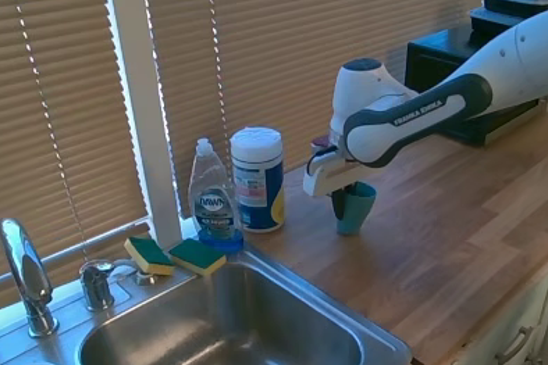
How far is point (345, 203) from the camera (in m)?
1.157
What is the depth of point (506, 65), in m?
0.775
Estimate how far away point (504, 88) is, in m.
0.786
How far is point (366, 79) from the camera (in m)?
0.957
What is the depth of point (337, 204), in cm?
116.0
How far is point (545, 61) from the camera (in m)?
0.742
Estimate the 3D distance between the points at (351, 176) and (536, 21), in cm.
45.9
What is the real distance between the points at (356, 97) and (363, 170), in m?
0.191
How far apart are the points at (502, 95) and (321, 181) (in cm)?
38.0
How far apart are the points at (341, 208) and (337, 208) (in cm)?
1.3
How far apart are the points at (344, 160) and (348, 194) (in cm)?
10.6
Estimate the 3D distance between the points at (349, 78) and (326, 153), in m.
0.150
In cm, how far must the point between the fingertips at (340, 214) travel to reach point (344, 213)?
1.4
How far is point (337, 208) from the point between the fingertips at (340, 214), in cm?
2.4
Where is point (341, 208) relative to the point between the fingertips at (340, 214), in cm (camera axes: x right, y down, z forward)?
0.1, -1.2, -3.0
